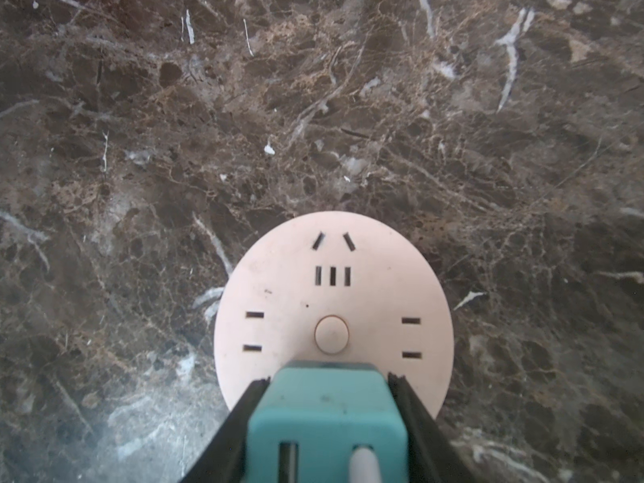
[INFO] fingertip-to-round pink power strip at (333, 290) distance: 36 mm
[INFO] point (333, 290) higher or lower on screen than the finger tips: higher
